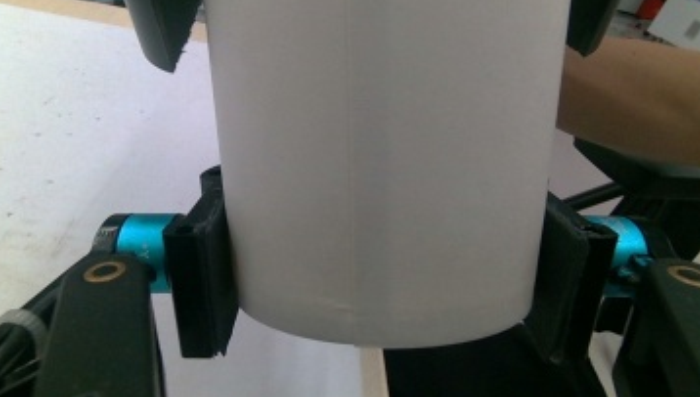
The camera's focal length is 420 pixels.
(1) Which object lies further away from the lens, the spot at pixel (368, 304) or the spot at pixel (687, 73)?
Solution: The spot at pixel (687, 73).
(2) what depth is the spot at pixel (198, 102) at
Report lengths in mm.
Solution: About 378 mm.
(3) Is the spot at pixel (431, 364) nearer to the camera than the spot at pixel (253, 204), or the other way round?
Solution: The spot at pixel (253, 204).
